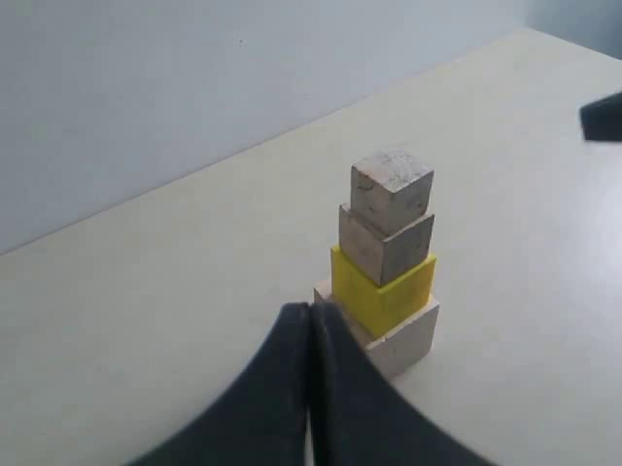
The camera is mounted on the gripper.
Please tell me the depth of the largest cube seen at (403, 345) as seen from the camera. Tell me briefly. Roughly 42.0 centimetres from the viewpoint.
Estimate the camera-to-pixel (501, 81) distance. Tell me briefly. It's about 83.3 centimetres away.
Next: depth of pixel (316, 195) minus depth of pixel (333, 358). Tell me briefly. by 55.8 centimetres
